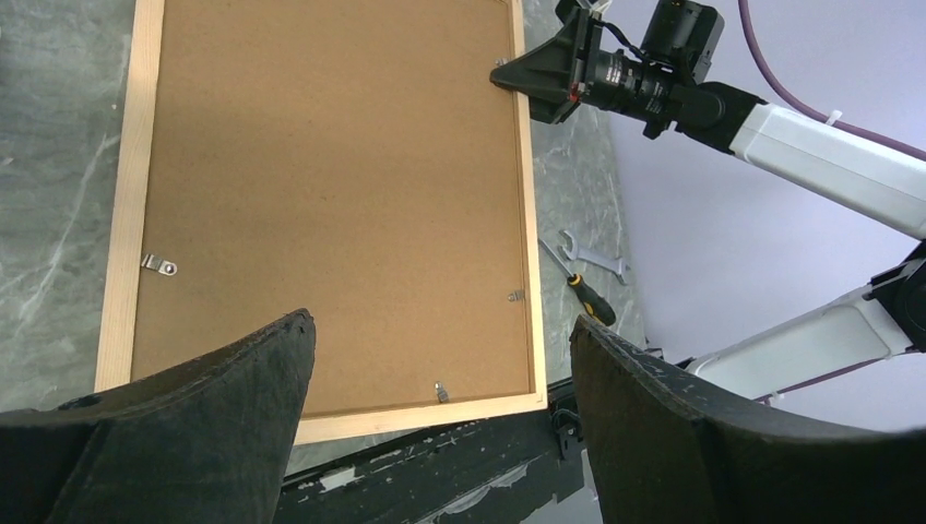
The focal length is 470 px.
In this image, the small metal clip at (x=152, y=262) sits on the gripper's left.
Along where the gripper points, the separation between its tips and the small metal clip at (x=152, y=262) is 3.6 inches.
